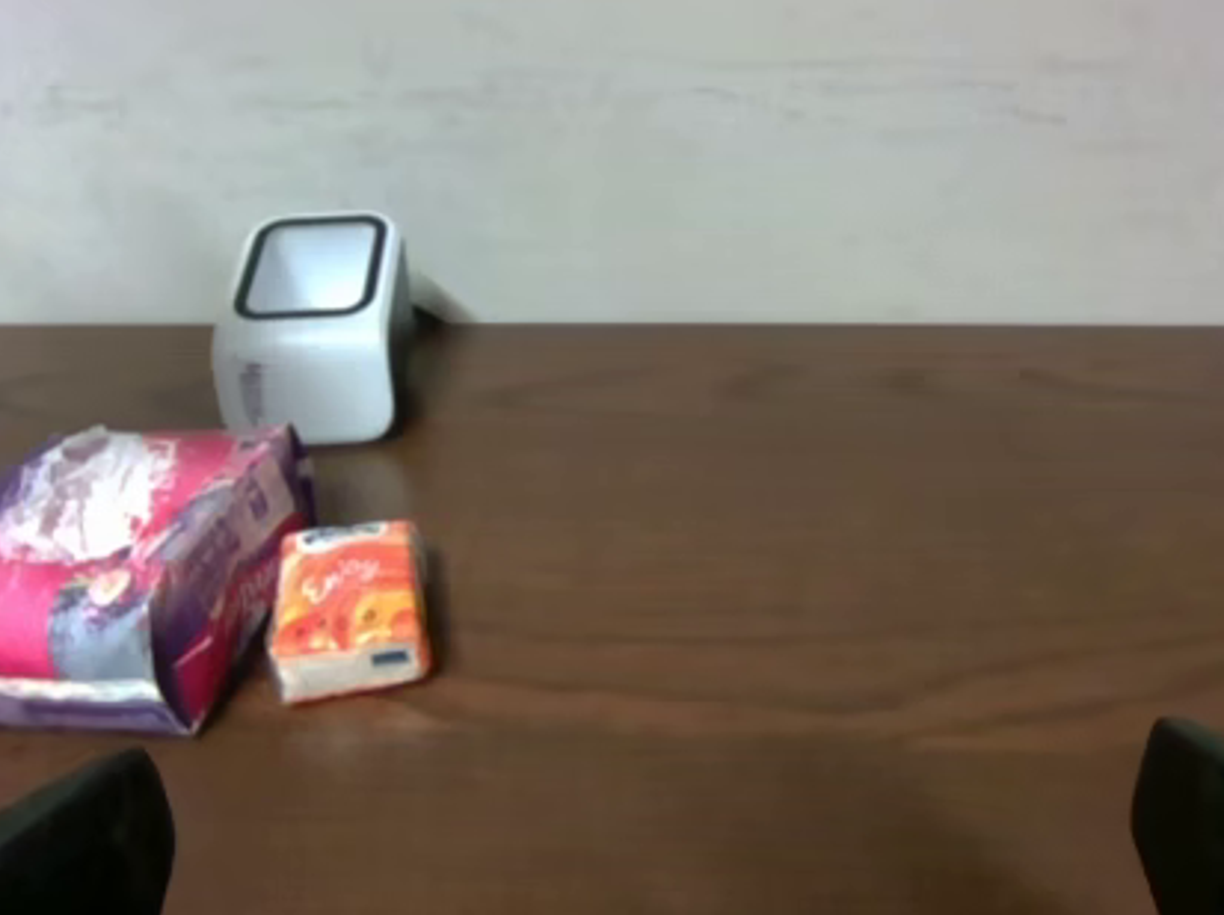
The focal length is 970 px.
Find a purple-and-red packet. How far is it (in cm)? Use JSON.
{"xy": [63, 614], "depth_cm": 29.8}
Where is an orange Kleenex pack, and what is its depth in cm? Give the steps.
Pixel: (348, 641)
Endpoints: (274, 618), (421, 604)
Span in pixels = sqrt((421 - 274)**2 + (618 - 604)**2) = 148 px
Physical span ~ 5.1 cm
Depth = focal length * physical span / span in pixels = 970 * 5.1 / 148 = 33.4 cm
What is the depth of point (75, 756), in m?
0.320
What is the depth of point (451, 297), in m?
0.616
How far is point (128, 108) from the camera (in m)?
0.567
